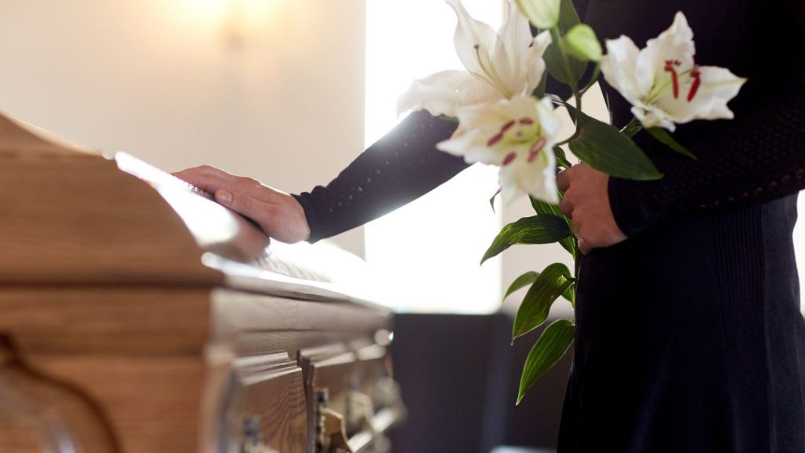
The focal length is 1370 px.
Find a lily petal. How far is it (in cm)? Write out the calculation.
Location: (445, 93)
Endpoints: (398, 100), (493, 88)
Apparent span = sqrt((493 - 398)**2 + (100 - 88)**2) = 96 px
True span ~ 11.2 cm
Distance = focal length * true span / apparent span = 1370 * 11.2 / 96 = 159.8 cm
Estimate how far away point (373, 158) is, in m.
2.167
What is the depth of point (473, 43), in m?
1.602
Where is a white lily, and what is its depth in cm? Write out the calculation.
Location: (669, 78)
Endpoints: (604, 56), (729, 101)
Apparent span = sqrt((729 - 604)**2 + (101 - 56)**2) = 133 px
True span ~ 14.5 cm
Distance = focal length * true span / apparent span = 1370 * 14.5 / 133 = 149.4 cm
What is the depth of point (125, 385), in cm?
125.7
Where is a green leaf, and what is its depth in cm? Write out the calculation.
Location: (611, 151)
Endpoints: (571, 108), (659, 178)
Apparent span = sqrt((659 - 571)**2 + (178 - 108)**2) = 112 px
True span ~ 12.7 cm
Distance = focal length * true span / apparent span = 1370 * 12.7 / 112 = 155.3 cm
